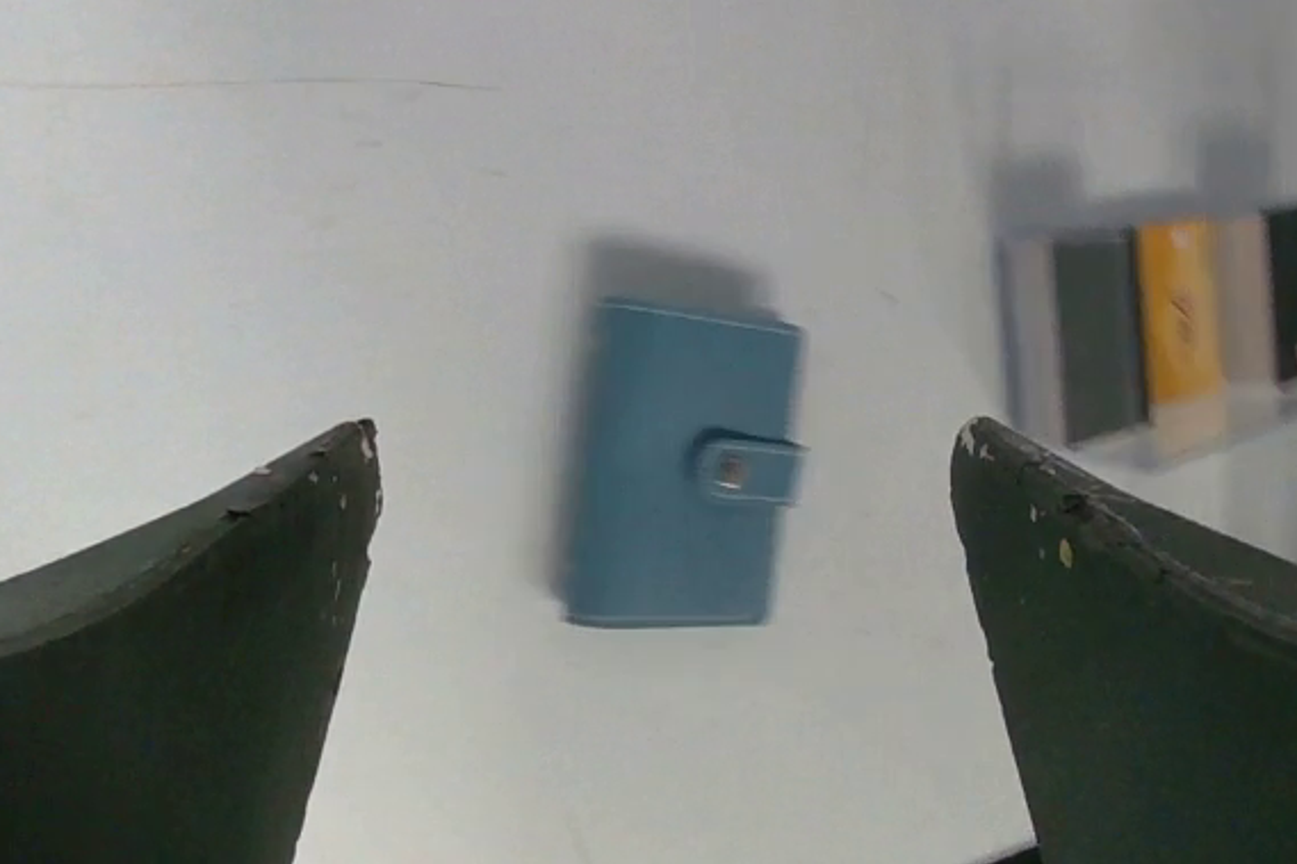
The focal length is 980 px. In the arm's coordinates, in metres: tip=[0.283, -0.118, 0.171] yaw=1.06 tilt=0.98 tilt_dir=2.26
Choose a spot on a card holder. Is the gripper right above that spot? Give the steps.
Card holder: at (689, 459)
Where the gripper would land: (412, 394)
Offset right in the picture ≈ 0.087 m
Offset up in the picture ≈ -0.024 m
Picture right, in the arm's axes = (cos(yaw), sin(yaw)) = (cos(1.06), sin(1.06)) = (0.489, 0.872)
Picture up, in the arm's axes = (-sin(yaw), cos(yaw)) = (-0.872, 0.489)
Move = offset right × picture right + offset up × picture up = 0.087 × (0.489, 0.872) + (-0.024) × (-0.872, 0.489) = (0.063, 0.064) m
New position = tip + move = (0.283, -0.118) + (0.063, 0.064) = (0.346, -0.054) m
Length of the move = √(0.063² + 0.064²) = 0.090 m
Lined up (within 0.02 m)? 0.090 ≥ 0.02, so no
